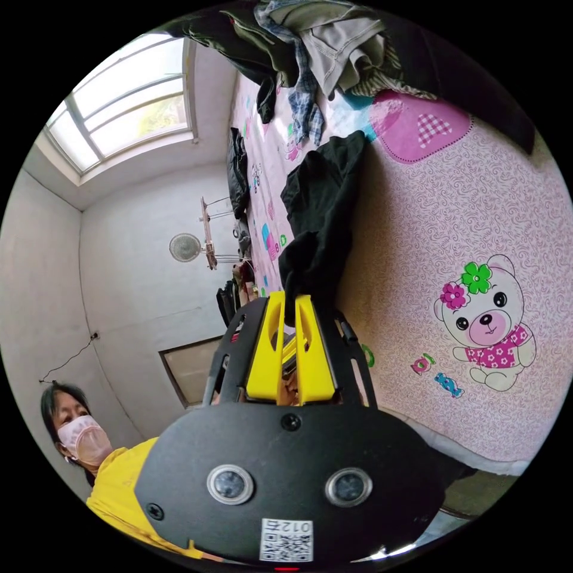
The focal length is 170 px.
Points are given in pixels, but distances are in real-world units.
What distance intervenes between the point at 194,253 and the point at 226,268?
0.897 metres

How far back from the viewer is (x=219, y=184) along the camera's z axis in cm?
214.8

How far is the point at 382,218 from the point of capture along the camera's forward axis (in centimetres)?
22.7

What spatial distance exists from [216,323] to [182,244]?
1.325 meters

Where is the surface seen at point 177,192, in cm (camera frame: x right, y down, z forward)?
(-168.0, -151.6, 194.0)

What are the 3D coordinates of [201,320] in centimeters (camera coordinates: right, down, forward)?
(-121.8, 38.5, 214.5)

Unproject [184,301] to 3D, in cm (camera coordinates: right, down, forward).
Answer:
(-143.6, 12.5, 206.1)

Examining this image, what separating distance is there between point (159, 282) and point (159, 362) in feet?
3.912

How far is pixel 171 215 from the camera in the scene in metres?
1.936

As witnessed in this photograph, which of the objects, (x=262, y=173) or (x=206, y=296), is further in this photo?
(x=206, y=296)

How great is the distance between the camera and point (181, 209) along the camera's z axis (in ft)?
6.502

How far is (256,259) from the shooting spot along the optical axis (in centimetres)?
136.0

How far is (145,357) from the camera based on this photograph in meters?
1.863

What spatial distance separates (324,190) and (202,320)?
91.11 inches

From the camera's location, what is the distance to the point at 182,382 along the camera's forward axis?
2094 millimetres

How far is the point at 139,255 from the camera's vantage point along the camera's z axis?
1.800 m

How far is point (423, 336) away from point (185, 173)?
3.191 meters

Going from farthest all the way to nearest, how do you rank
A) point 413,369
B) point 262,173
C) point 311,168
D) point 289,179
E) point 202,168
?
point 202,168
point 262,173
point 289,179
point 311,168
point 413,369

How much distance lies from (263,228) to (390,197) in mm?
809

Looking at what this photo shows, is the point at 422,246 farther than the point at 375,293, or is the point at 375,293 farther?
the point at 375,293

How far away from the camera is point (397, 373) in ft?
0.810

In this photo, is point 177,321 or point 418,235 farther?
point 177,321

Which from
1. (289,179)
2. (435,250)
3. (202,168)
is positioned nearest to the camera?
(435,250)
